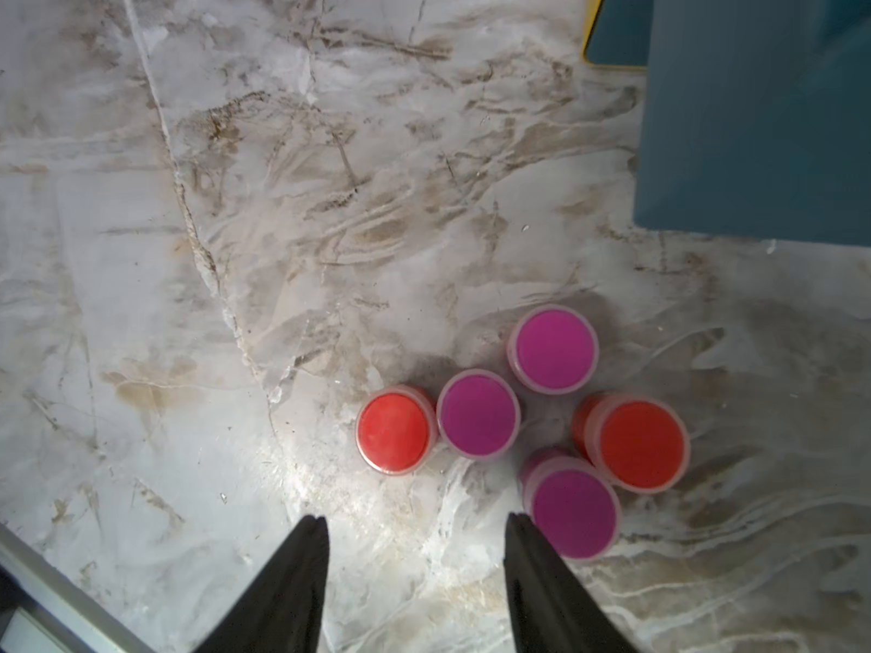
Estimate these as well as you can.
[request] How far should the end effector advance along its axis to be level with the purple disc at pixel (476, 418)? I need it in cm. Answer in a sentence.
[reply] Along the tool axis, the purple disc at pixel (476, 418) sits beyond the tool tip by 5.2 centimetres.
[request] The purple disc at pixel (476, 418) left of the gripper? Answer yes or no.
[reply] no
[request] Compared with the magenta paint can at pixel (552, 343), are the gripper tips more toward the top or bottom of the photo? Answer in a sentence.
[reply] The gripper tips are closer to the bottom edge than the magenta paint can at pixel (552, 343).
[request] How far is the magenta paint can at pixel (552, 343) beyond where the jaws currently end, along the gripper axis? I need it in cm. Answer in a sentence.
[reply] The forward offset of the magenta paint can at pixel (552, 343) from the gripper's fingertips along the approach axis is 6.4 centimetres.
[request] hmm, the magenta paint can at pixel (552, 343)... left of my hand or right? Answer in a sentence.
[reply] Measured against the claw, the magenta paint can at pixel (552, 343) lies right.
